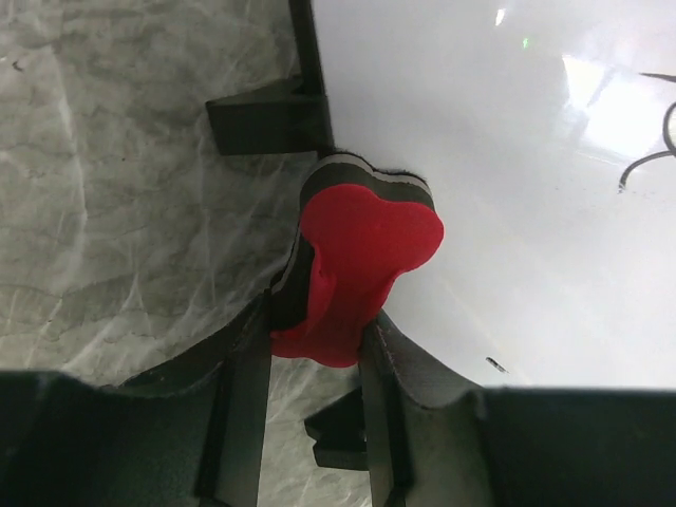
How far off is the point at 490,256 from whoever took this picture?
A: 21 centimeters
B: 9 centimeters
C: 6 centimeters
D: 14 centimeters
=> D
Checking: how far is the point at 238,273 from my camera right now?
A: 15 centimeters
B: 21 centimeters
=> A
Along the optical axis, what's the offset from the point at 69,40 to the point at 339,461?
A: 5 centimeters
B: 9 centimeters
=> B
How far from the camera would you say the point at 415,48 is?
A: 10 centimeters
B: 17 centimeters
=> A
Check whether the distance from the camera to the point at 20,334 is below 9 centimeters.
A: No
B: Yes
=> A
